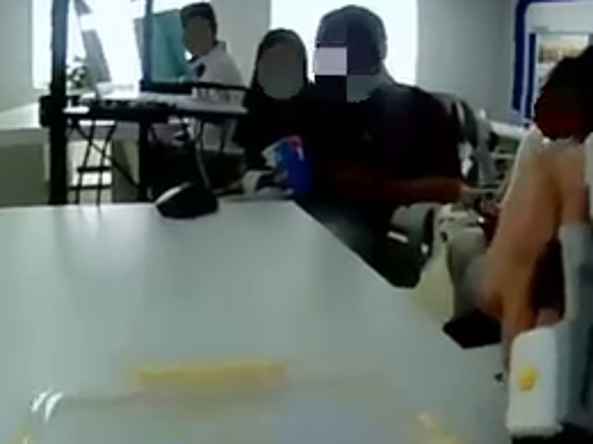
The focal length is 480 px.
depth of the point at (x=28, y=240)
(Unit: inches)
19.9 in
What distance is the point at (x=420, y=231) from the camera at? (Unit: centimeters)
143.6 cm
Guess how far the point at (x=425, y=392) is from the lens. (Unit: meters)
0.302 m
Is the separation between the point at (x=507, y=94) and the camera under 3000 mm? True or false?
false
